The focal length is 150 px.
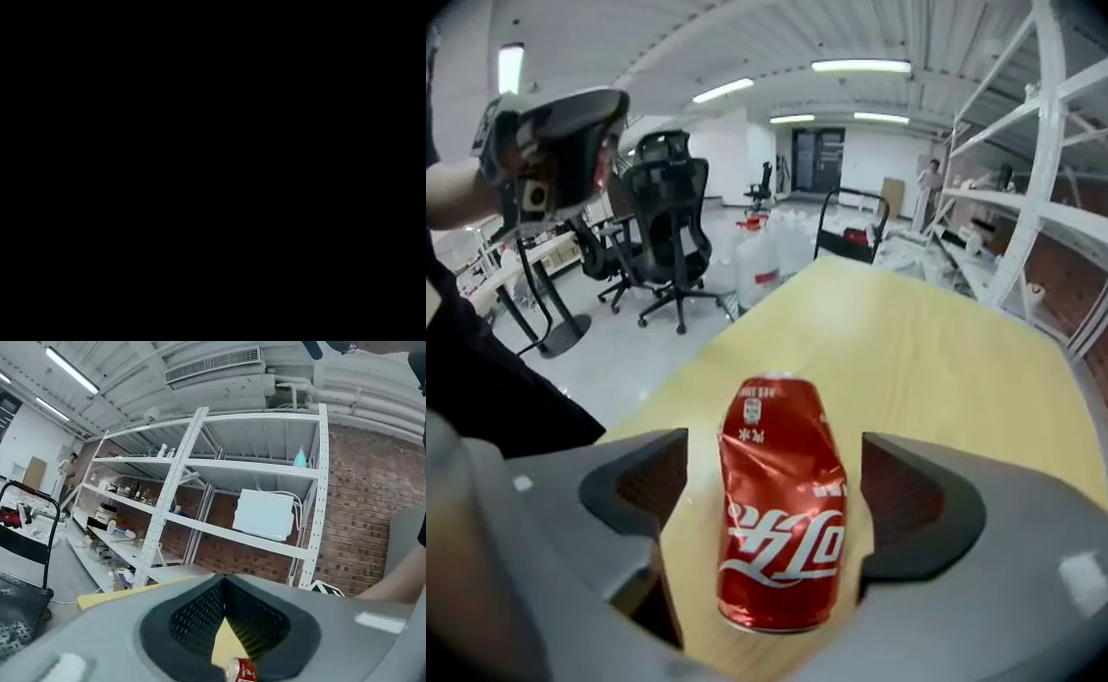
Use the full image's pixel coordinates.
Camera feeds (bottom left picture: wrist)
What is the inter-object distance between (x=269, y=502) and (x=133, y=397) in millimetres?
3196

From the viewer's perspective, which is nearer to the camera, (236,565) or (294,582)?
(294,582)

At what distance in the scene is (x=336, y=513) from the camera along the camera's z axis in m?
1.107

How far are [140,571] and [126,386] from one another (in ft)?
9.925

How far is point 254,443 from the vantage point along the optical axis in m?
1.248

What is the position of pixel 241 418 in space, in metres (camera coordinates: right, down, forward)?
(0.207, -0.679, 0.943)

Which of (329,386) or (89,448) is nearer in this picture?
(329,386)

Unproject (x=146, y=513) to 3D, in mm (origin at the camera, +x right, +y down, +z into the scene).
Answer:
(-920, 35, 1973)

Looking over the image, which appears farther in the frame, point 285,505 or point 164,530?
point 164,530

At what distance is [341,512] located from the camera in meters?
1.089

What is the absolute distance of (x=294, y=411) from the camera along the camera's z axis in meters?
1.299

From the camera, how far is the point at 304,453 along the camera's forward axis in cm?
112.4

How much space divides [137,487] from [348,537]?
2.029m

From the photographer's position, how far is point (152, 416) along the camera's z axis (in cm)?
157.2

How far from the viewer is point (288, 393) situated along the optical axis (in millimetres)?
1260

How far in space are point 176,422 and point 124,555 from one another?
48.71 inches

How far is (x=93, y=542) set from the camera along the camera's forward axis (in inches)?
72.46

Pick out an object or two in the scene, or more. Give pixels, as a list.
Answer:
- can (243,674)
